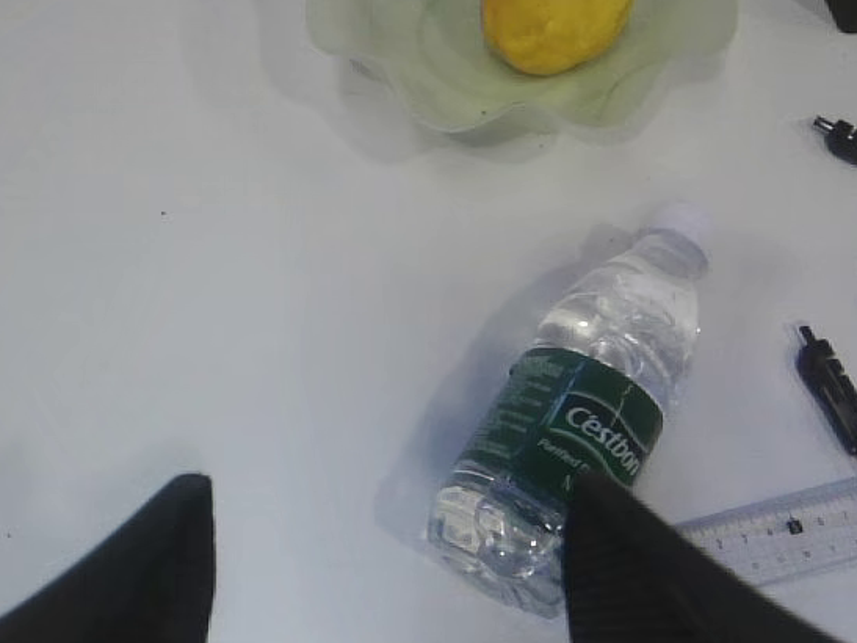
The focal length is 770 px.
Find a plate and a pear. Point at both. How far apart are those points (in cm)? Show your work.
Plate: at (441, 72), depth ≈ 41.9 cm
Pear: at (553, 13), depth ≈ 37.0 cm
Offset in the image plane ≈ 5.1 cm
Depth offset = 41.9 − 37.0 = 4.9 cm
Distance = √(offset in the image plane² + depth offset²) = √(5.1² + 4.9²) = 7.1 cm
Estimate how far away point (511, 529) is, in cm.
26.4
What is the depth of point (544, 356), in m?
0.293
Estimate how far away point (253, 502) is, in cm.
32.4
